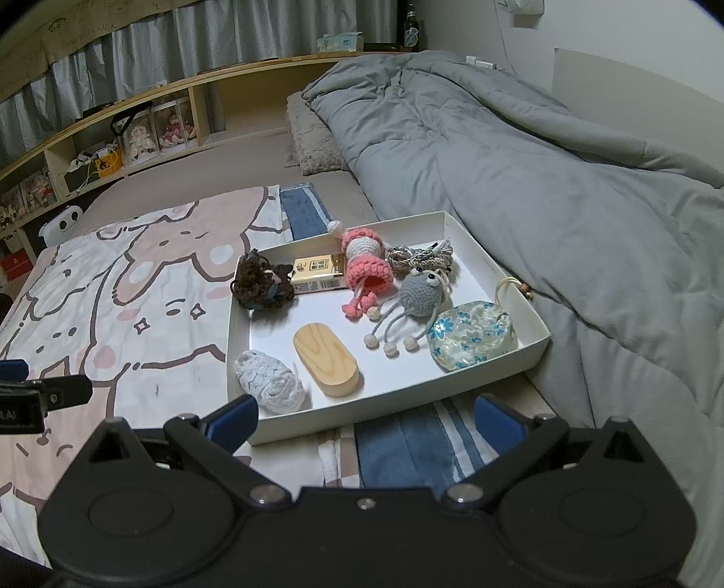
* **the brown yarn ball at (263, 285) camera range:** 0.386 metres
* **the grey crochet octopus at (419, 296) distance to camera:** 0.363 metres
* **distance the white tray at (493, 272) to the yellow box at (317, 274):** 0.223 metres
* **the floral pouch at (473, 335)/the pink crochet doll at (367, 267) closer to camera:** the floral pouch
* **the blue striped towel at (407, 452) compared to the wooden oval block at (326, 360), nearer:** the blue striped towel
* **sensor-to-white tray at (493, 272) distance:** 0.386 metres
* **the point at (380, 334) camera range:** 0.381 metres
